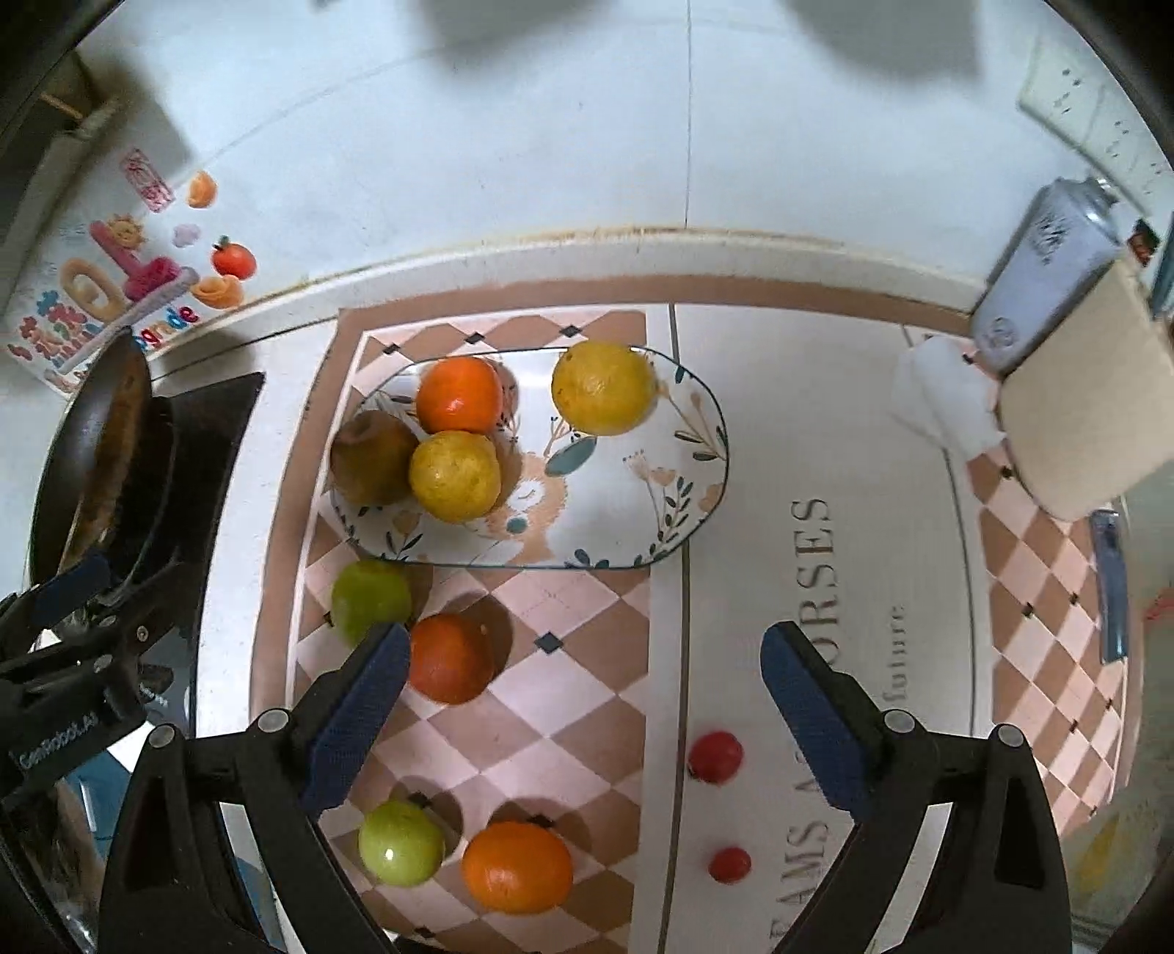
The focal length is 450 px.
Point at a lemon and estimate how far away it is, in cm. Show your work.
Pixel: (601, 385)
Opposite edges: (552, 383), (656, 394)
Apparent span = sqrt((656 - 552)^2 + (394 - 383)^2) = 105 px
Actual span: about 6.3 cm
Distance = focal length * actual span / apparent span = 450 * 6.3 / 105 = 27.0 cm
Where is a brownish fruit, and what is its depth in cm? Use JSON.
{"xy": [373, 448], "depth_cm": 25.8}
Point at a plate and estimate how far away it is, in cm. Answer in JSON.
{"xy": [585, 501], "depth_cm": 28.9}
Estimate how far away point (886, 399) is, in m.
0.30
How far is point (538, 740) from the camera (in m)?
0.25
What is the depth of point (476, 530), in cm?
28.8
